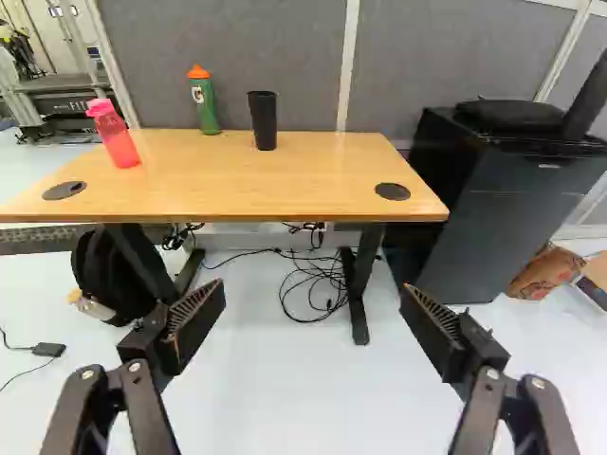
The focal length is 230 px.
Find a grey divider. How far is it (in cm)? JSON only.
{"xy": [281, 46], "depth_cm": 80.1}
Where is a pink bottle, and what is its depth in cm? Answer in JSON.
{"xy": [110, 127], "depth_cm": 57.0}
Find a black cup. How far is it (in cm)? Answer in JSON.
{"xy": [262, 101], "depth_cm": 67.8}
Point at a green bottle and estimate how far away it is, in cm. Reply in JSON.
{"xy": [203, 95], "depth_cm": 79.2}
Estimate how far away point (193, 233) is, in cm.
126.3
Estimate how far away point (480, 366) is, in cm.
10.7
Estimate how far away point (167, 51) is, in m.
0.787
